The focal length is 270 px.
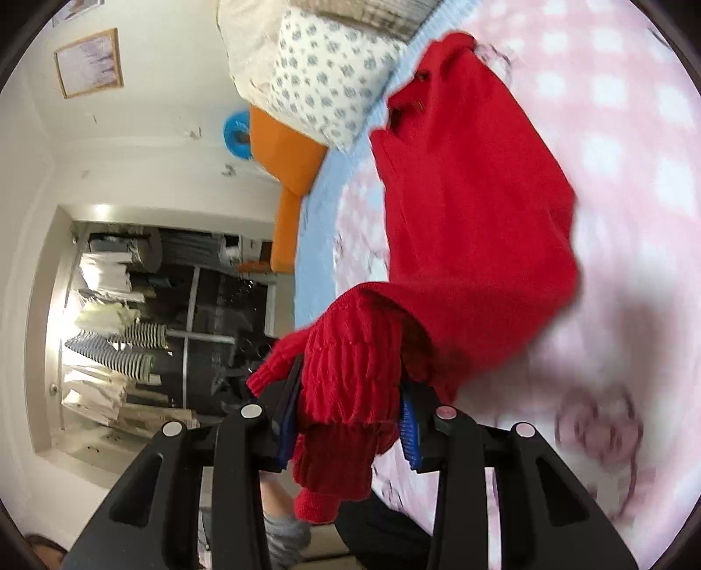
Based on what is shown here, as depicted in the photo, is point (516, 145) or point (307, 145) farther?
point (307, 145)

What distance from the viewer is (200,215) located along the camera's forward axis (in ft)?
4.617

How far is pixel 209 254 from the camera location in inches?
106.31

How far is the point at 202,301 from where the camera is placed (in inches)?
105.51

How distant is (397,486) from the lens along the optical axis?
1.169 ft

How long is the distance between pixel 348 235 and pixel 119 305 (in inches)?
87.04

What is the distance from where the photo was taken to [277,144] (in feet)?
3.286

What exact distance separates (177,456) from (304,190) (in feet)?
4.329

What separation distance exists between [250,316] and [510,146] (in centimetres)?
300.0

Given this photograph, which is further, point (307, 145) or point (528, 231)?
point (307, 145)

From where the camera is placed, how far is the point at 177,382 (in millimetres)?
2286

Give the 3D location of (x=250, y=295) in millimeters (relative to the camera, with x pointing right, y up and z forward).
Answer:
(-1121, -49, 2913)

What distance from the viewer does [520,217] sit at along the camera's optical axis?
0.199 m

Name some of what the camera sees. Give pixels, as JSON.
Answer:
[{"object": "sheet", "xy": [635, 175]}]

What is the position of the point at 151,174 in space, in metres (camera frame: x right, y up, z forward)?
(-1.252, 0.734, 1.242)

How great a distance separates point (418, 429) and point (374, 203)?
55.6cm

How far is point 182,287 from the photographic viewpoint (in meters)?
2.559

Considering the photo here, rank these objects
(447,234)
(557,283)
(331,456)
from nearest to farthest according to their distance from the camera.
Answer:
1. (331,456)
2. (557,283)
3. (447,234)
